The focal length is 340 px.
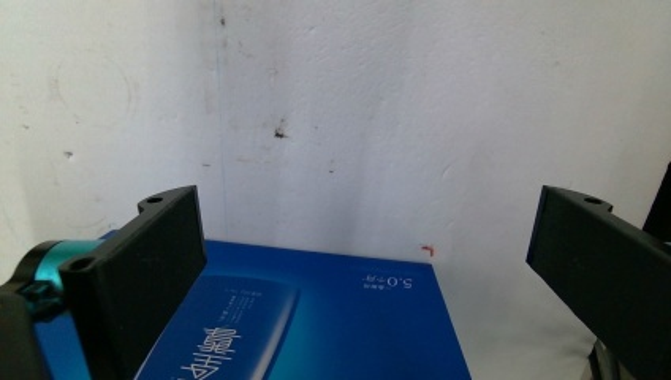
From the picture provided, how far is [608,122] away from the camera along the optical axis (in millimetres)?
218

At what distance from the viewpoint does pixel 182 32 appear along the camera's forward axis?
0.213 m

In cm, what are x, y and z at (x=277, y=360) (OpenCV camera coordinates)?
(-2.8, 8.1, 16.3)

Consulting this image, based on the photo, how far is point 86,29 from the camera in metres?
0.216

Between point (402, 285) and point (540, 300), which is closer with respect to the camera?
point (402, 285)

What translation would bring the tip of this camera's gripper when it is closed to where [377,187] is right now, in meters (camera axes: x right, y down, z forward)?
(0.019, -0.009, 0.127)

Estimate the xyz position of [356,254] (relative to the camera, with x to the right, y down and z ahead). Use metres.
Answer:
(0.016, 0.048, 0.259)

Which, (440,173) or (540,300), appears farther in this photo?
(540,300)

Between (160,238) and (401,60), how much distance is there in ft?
0.586

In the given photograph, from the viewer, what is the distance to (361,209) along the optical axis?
247 millimetres

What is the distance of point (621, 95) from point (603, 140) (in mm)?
28

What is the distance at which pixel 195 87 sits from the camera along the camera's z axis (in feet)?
0.735

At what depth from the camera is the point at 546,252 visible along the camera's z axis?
89mm

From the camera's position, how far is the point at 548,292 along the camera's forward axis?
26.2cm

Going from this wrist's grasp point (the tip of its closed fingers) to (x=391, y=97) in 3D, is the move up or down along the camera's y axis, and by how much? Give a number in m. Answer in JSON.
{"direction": "up", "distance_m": 0.067}

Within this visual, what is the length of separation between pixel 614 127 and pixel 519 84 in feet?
0.228

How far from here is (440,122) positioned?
223 mm

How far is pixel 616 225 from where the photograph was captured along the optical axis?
6.9 centimetres

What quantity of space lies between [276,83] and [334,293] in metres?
0.138

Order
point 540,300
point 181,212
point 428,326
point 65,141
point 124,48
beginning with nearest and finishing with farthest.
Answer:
point 181,212 → point 428,326 → point 124,48 → point 65,141 → point 540,300

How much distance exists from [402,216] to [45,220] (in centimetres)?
27.5

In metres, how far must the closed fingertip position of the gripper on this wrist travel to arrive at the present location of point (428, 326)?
0.114

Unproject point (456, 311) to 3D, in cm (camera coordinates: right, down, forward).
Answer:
(9.6, 9.6, 27.2)

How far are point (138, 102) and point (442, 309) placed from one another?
0.780 ft

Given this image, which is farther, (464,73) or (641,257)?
(464,73)

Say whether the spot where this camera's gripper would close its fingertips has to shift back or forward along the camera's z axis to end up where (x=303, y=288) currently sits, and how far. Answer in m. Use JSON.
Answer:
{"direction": "forward", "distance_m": 0.102}

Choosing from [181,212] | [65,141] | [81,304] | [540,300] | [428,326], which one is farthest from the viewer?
[540,300]
